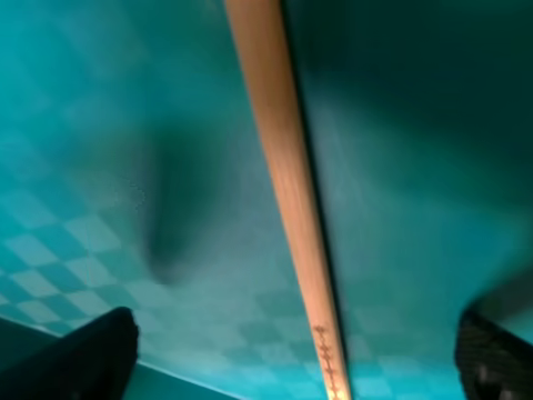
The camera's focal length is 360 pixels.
### What's the tool-frame vertical offset between the gripper's line and the wooden stick at (269, 32)?
up: 7.1 cm

### Looking at the image, how far left or right of the fingertips is the wooden stick at (269, 32)?
left: 0.4 cm

